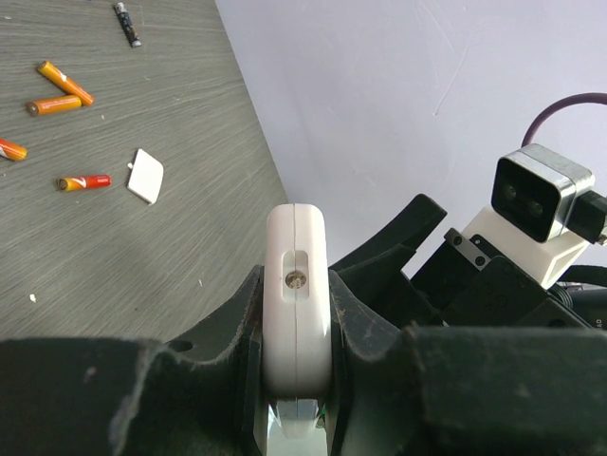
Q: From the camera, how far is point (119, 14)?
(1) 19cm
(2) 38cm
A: (2) 38cm
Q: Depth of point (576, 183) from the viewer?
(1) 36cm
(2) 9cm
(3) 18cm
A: (3) 18cm
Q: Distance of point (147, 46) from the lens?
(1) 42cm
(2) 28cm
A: (1) 42cm
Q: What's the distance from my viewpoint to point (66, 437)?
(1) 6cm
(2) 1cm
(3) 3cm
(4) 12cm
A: (3) 3cm
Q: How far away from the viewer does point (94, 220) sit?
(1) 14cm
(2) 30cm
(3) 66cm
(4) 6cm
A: (2) 30cm
